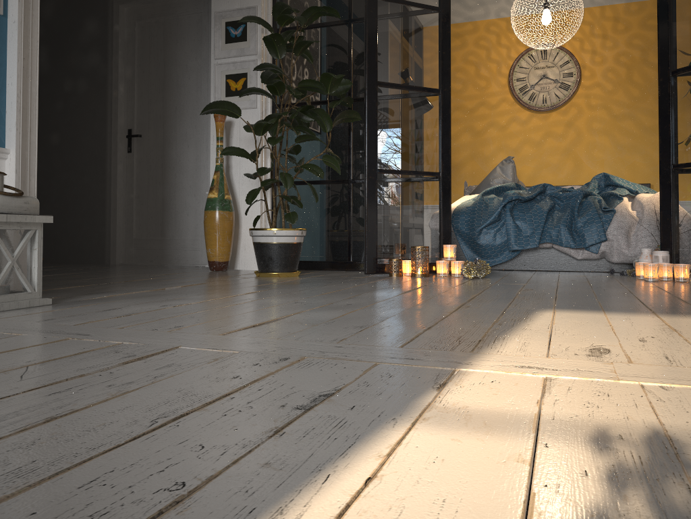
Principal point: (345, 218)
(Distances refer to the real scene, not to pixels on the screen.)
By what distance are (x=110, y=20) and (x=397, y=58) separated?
9.15 ft

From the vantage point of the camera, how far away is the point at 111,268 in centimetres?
450

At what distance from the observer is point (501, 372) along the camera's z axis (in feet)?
3.64

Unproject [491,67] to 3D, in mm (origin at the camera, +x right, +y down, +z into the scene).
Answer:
(1602, -1658, 6547)

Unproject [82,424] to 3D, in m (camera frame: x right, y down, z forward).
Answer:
(-0.35, 0.28, 0.80)

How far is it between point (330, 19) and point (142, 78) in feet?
6.14

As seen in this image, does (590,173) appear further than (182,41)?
Yes

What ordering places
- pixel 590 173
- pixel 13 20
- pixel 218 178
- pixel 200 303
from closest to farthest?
pixel 200 303, pixel 13 20, pixel 218 178, pixel 590 173

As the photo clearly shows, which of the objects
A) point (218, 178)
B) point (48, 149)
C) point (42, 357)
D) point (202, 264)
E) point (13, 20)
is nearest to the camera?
point (42, 357)

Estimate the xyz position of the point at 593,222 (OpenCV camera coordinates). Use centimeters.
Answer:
(167, 3, 402)

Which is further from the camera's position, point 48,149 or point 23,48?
point 48,149

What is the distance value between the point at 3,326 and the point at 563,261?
141 inches

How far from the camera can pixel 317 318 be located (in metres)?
1.85

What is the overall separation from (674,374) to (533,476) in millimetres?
608

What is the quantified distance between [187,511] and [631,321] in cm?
158

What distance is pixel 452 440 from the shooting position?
744mm

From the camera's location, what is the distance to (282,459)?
68 centimetres

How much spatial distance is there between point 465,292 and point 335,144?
6.49 ft

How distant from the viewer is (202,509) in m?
0.56

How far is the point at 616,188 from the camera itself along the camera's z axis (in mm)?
4420

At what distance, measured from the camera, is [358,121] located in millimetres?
4244

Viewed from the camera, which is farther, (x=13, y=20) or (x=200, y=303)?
(x=13, y=20)

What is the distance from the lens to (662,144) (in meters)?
3.57
